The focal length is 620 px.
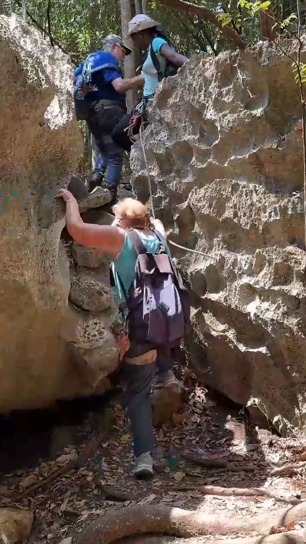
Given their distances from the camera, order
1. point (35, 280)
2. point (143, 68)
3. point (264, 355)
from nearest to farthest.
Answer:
point (35, 280) → point (264, 355) → point (143, 68)

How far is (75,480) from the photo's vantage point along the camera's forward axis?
12.5 feet

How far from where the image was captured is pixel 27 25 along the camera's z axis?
3509 millimetres

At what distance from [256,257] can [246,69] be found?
1228 mm

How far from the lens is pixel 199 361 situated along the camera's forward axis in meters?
4.86

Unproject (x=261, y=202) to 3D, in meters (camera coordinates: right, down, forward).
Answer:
(0.71, -0.45, 4.10)

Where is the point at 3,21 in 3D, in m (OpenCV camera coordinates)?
(-0.79, -1.32, 3.26)

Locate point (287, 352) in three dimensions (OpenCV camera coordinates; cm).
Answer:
(87, 52, 402)

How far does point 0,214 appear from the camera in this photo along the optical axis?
3315 millimetres

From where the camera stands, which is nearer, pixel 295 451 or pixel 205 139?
pixel 295 451

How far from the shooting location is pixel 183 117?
4.82m

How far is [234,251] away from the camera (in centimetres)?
438

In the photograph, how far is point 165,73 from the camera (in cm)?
550

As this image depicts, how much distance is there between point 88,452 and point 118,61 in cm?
379

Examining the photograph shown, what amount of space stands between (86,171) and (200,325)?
3.11 meters

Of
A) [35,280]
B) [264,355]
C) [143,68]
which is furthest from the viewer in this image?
[143,68]

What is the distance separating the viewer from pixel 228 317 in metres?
4.47

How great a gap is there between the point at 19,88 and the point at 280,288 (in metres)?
2.00

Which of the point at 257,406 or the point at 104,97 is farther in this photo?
the point at 104,97

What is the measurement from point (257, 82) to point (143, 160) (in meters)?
1.47

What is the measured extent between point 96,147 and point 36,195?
10.3ft

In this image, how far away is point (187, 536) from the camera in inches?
121

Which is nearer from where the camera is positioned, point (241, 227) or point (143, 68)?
point (241, 227)
